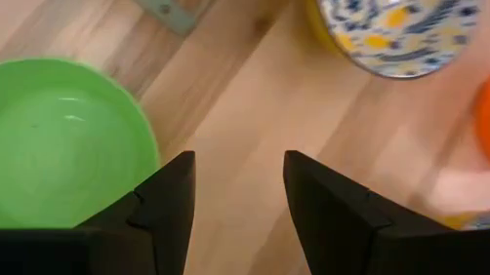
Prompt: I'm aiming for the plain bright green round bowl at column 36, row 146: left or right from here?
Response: Left, no doubt.

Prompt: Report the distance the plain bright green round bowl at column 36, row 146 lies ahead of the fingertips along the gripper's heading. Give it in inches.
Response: About 3.4 in along the axis.

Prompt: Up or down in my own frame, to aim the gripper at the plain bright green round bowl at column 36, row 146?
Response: Go down.

